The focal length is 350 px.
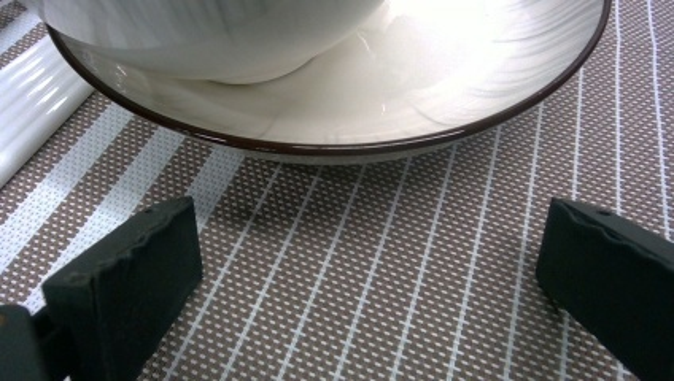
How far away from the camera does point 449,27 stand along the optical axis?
0.131 meters

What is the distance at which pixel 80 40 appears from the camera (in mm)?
75

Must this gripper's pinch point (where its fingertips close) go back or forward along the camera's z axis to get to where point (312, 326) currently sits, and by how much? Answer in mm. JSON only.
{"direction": "back", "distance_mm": 25}

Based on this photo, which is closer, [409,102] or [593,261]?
[593,261]

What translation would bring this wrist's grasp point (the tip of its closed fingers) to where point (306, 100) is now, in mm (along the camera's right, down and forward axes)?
(-19, -36, 3)

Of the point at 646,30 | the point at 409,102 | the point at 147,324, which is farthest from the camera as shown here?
the point at 646,30

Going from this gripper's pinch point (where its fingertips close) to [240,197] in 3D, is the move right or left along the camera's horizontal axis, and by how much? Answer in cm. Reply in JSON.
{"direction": "left", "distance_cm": 3.8}

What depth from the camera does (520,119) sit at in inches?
4.70

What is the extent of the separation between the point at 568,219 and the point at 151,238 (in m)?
0.084

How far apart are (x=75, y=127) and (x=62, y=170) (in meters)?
0.017

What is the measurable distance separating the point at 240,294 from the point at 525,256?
0.079 metres

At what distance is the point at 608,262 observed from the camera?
6.5 centimetres

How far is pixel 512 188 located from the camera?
0.107 metres

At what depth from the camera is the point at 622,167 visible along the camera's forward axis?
11.0 cm

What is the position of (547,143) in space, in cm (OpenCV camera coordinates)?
(7.0, -1.5, 11.4)

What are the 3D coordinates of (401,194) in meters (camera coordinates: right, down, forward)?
(0.020, 0.001, 0.106)

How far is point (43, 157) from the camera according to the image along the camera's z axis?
0.368 feet

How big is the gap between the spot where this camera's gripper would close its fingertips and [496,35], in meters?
0.081

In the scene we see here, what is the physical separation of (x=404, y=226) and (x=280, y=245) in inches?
1.42

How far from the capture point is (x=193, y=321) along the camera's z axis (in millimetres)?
88

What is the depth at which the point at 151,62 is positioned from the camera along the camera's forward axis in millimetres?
76

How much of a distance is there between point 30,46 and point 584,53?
0.636 ft

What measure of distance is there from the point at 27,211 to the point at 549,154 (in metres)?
0.164

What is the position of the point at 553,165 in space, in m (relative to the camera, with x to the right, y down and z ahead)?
(0.070, -0.008, 0.110)

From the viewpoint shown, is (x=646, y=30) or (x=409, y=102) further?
(x=646, y=30)

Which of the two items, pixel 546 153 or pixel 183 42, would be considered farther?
pixel 546 153

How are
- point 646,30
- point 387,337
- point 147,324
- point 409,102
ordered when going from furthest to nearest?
point 646,30 → point 409,102 → point 387,337 → point 147,324
